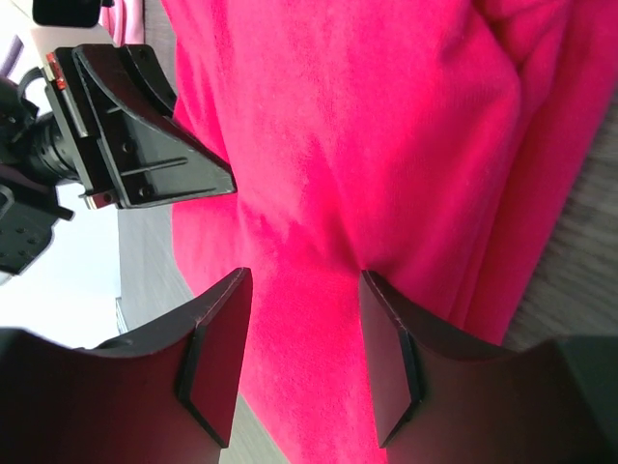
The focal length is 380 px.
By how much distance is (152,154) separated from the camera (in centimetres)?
23.9

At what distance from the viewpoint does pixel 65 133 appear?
0.769 feet

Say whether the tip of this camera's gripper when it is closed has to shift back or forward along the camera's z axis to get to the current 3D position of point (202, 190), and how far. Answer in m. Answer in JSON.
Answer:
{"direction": "forward", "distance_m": 0.081}

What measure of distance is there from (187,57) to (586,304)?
0.217 meters

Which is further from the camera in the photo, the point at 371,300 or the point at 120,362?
the point at 371,300

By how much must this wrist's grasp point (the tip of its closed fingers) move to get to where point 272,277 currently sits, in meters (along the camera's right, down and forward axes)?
(-0.015, 0.003, 0.026)

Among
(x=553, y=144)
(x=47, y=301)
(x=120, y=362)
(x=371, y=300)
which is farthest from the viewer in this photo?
(x=47, y=301)

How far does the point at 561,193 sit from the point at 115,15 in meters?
0.471

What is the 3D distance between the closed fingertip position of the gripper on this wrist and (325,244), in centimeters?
1.6

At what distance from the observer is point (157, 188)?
24.8 centimetres

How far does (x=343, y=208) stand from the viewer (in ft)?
0.468

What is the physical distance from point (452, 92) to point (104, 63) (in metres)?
0.212

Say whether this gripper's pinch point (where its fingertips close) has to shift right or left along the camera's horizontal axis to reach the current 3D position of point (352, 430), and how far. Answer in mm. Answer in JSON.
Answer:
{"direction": "right", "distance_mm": 20}

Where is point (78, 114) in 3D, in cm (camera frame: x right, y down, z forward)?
(-14.0, -7.1, 22.6)

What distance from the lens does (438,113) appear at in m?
0.107

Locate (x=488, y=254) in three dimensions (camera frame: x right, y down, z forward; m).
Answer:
(0.053, 0.007, 0.113)

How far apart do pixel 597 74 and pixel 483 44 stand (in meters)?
0.027

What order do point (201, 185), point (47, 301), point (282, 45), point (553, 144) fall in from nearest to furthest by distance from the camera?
point (553, 144)
point (282, 45)
point (201, 185)
point (47, 301)

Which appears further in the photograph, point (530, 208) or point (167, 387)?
point (530, 208)

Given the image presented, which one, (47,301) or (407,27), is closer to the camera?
(407,27)

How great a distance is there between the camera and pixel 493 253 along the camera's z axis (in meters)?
0.112

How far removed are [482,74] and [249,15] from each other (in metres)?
0.103

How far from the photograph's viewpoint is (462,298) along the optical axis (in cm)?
12.1

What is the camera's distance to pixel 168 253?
431 millimetres

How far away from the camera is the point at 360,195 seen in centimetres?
13.3

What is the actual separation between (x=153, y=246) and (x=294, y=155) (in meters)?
0.395

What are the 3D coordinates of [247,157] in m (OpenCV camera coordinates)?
(-0.031, -0.036, 0.185)
